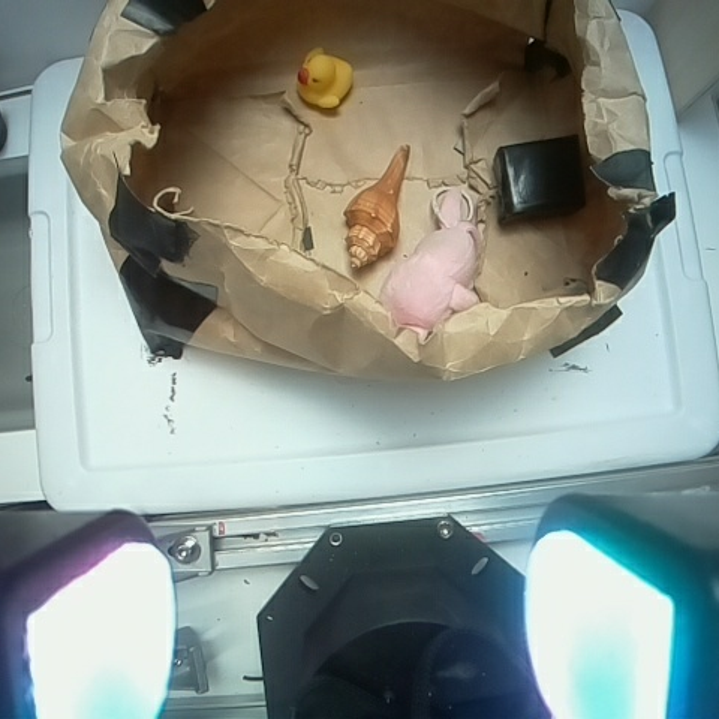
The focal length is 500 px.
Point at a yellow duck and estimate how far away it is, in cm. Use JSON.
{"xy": [324, 78], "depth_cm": 28.3}
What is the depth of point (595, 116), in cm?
19.9
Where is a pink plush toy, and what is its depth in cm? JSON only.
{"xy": [430, 273], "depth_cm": 25.9}
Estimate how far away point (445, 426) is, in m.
0.286
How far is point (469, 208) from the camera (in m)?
0.288
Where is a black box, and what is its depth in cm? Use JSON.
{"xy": [539, 177], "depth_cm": 27.0}
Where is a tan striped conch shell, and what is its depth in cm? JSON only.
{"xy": [378, 213], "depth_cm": 26.9}
